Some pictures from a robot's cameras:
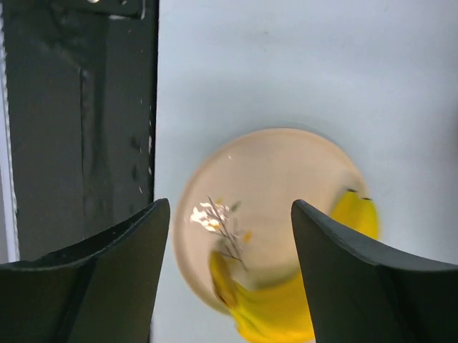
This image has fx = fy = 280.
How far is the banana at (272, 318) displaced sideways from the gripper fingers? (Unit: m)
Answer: right 0.038 metres
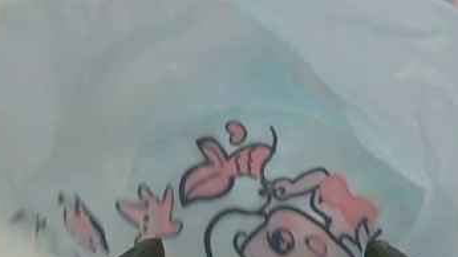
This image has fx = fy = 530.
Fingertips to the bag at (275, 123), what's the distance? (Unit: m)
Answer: 0.354 metres
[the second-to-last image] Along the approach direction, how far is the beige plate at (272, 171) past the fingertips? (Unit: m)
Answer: 0.101 metres
